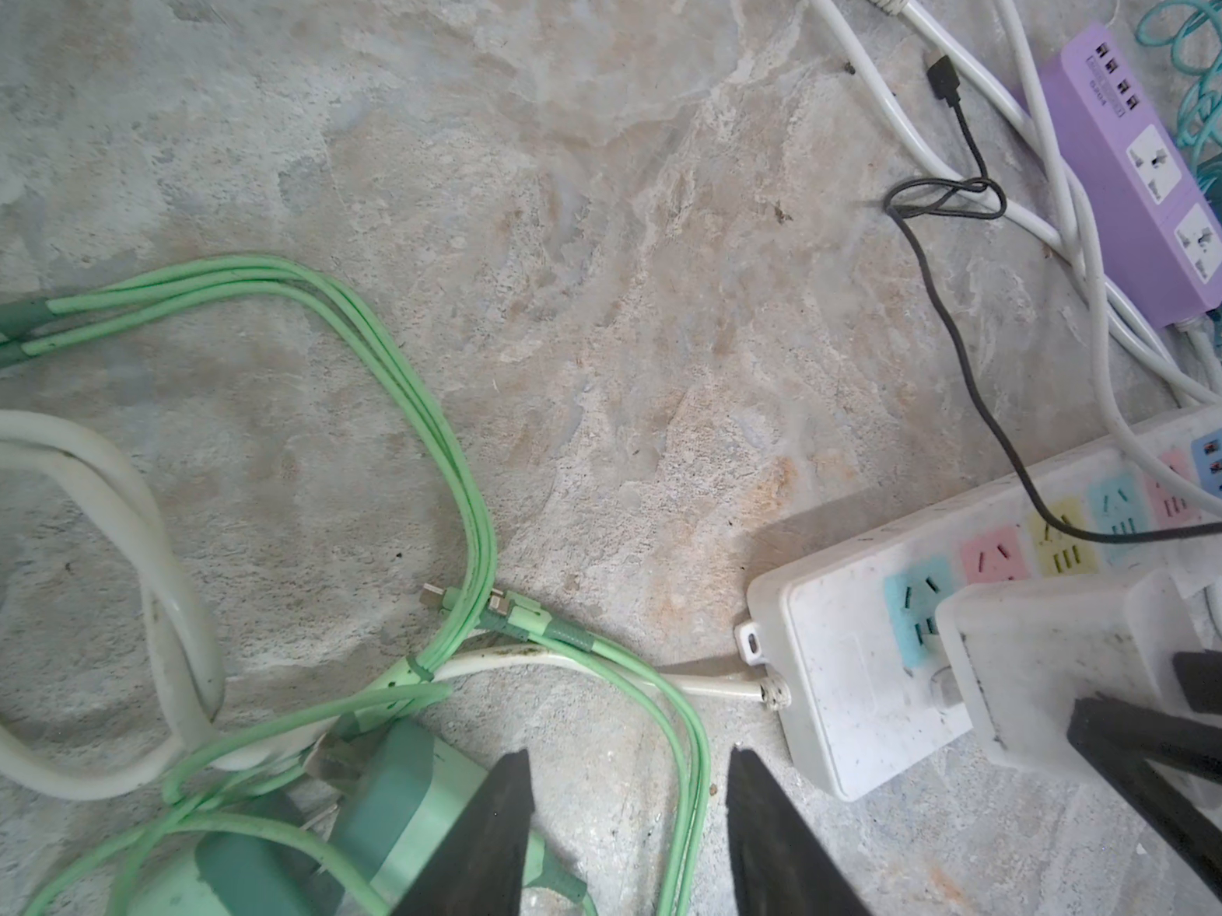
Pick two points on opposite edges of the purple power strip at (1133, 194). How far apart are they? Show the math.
True size ~ 15.3 cm
Opposite edges: (1057, 56), (1199, 313)
Size in pixels = sqrt((1199 - 1057)**2 + (313 - 56)**2) = 294 px
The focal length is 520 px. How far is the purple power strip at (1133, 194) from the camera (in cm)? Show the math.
Depth = focal length * true size / size in pixels = 520 * 15.3 / 294 = 27.1 cm
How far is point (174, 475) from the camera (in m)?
0.17
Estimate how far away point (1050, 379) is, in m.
0.29
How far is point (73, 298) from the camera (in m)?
0.16
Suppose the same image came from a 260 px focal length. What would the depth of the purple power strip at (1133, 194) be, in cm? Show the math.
Depth = focal length * true size / size in pixels = 260 * 15.3 / 294 = 13.5 cm
